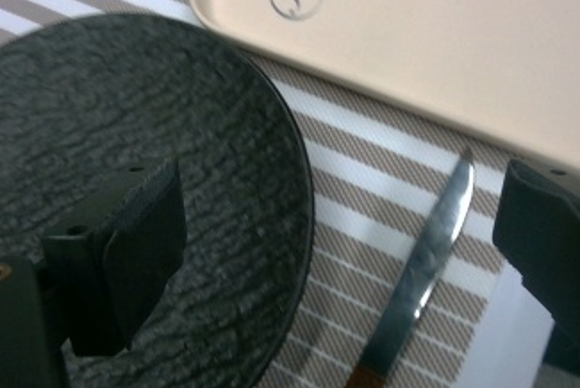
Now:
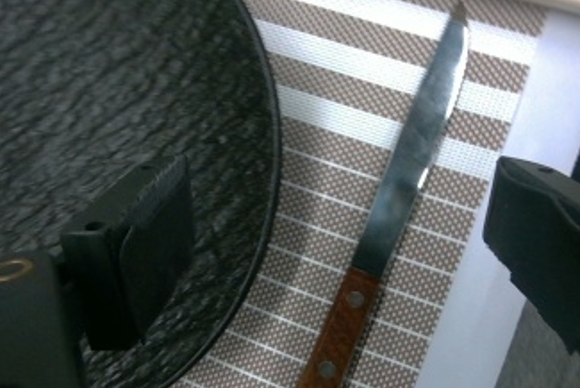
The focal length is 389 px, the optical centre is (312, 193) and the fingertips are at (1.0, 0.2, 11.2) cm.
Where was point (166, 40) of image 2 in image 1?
[226, 143]
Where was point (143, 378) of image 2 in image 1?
out of view
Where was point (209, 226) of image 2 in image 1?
[235, 306]
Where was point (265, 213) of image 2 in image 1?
[290, 302]
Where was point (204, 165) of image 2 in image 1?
[239, 251]
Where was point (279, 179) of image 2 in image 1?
[307, 273]
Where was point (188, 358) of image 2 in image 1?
out of view
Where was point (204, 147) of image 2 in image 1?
[242, 236]
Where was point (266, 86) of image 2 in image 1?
[306, 192]
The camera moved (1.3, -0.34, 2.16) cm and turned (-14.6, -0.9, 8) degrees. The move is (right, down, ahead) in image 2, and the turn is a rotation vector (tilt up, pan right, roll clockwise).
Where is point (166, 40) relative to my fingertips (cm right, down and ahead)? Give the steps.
In image 1: (226, 143)
Lens distortion: small
With the camera's turn undone = (226, 143) rotated by (14.6, 0.9, -8) degrees = (213, 50)
Disparity in x = 213 − 166 = 47 px
Pixels from centre = 213 − 312 = -99 px
Depth = (focal length × move right − pixels from centre × move ahead) / disparity = (389 × 1.3 − (-99) × 2.16) / 47 = (505.7 − (-213.84)) / 47 = 719.54 / 47 = 15.3 cm
Right of the camera = (x − centre x) × depth / focal length = (166 − 312) × 15.3 / 389 = -5.7 cm
Down from the camera = (y − centre y) × depth / focal length = (40 − 193) × 15.3 / 389 = -6.0 cm
From the fingertips = (right, down, depth) − fingertips = (-5.7, -6.0, 15.3) − (1.0, 0.2, 11.2) = (-6.7, -6.2, 4.1) cm
Would the fingertips close on that exact spot? no
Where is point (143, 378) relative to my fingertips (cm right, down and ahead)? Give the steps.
In image 1: out of view, so can't triangulate
Depth by eye ≈ 13.9 cm
Right of the camera = (x − centre x) × depth / focal length = (143 − 312) × 13.9 / 389 = -6.0 cm
Down from the camera = (y − centre y) × depth / focal length = (378 − 193) × 13.9 / 389 = 6.6 cm
From the fingertips = (right, down, depth) − fingertips = (-6.0, 6.6, 13.9) − (1.0, 0.2, 11.2) = (-7.0, 6.4, 2.7) cm
Would the fingertips close on that exact spot? no
